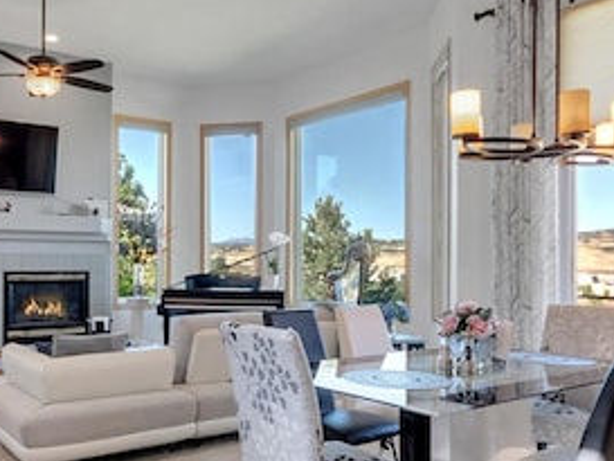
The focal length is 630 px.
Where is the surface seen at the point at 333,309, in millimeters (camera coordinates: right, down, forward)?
(134, 503, 4055)

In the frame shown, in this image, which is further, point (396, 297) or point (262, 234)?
point (262, 234)

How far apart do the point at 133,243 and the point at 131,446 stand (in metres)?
4.48

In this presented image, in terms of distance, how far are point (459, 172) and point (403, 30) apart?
2139 millimetres

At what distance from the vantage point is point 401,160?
21.6 feet

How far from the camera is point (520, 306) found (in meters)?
4.32

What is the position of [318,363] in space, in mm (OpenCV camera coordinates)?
(31, 667, 3186)

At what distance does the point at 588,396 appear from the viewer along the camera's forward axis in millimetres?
3545

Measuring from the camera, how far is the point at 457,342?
299 centimetres

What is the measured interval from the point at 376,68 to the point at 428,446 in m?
5.01

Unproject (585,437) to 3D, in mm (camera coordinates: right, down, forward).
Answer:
(726, 565, 1864)

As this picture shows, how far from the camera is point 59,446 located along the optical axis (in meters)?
3.12

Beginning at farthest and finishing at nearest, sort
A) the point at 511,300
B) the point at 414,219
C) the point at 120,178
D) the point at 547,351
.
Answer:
the point at 120,178, the point at 414,219, the point at 511,300, the point at 547,351

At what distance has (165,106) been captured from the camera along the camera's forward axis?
7.84 m

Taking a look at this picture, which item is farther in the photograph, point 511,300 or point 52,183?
point 52,183

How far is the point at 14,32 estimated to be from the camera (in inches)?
236

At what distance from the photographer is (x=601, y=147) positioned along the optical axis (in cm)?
279

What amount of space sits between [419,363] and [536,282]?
4.91 ft

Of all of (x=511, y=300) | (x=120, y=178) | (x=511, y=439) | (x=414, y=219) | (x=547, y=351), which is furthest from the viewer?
(x=120, y=178)

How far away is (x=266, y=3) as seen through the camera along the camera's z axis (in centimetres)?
562

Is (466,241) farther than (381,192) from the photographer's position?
No

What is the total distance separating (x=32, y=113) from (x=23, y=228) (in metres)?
1.28

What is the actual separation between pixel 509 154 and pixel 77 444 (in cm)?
253
